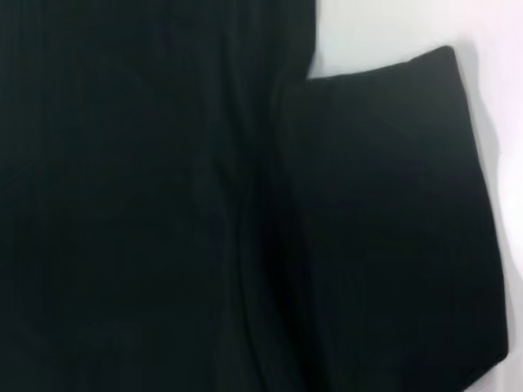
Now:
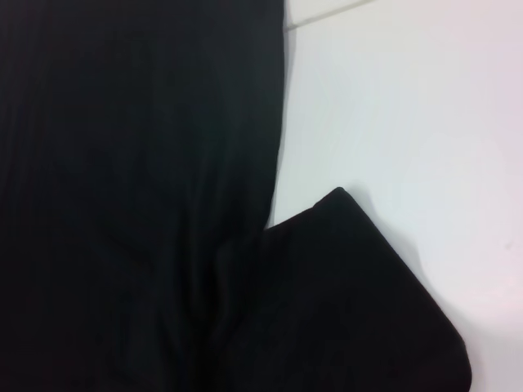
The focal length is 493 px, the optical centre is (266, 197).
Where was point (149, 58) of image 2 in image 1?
out of view
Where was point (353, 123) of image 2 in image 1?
out of view
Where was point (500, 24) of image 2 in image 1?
out of view
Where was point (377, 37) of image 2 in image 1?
out of view
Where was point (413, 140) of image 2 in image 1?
out of view
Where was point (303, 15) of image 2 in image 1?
out of view
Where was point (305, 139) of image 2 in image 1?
out of view
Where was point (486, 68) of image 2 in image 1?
out of view
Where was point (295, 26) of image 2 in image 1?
out of view
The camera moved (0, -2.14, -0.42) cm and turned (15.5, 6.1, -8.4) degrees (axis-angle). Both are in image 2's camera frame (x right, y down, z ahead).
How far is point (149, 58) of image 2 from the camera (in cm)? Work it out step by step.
In image 1: out of view, so can't triangulate
Estimated depth ≈ 38.5 cm
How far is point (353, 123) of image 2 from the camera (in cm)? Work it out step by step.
In image 1: out of view, so can't triangulate
Estimated depth ≈ 28.6 cm
